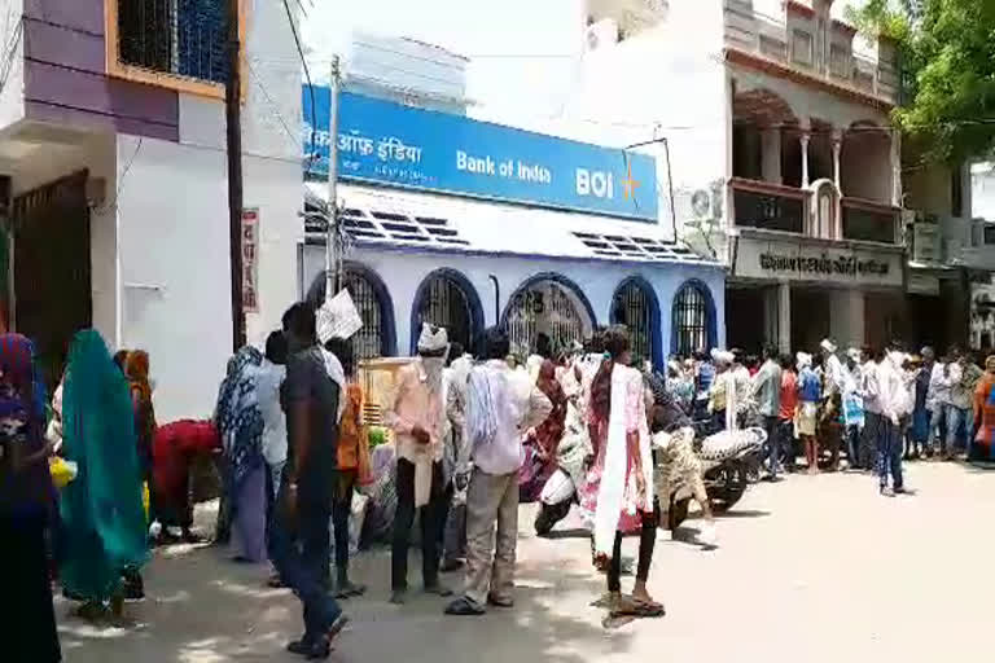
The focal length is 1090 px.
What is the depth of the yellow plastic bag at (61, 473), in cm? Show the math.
Opposite edges: (59, 456), (59, 488)
Real span ~ 15.4 cm
Apparent span = 488 - 456 = 32 px
Depth = focal length * real span / apparent span = 1090 * 15.4 / 32 = 524.6 cm
